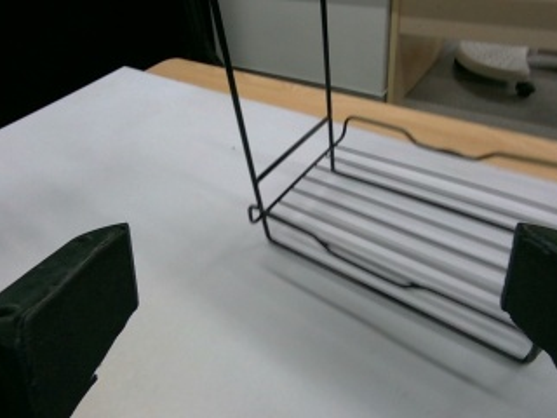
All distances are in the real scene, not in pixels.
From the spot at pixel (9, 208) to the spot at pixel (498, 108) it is 1655 millimetres.
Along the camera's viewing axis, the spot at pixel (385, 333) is 250 millimetres out.
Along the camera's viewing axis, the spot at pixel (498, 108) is 1501 millimetres out.
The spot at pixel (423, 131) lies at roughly 440 millimetres from the camera.
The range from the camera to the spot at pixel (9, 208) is 406 millimetres.
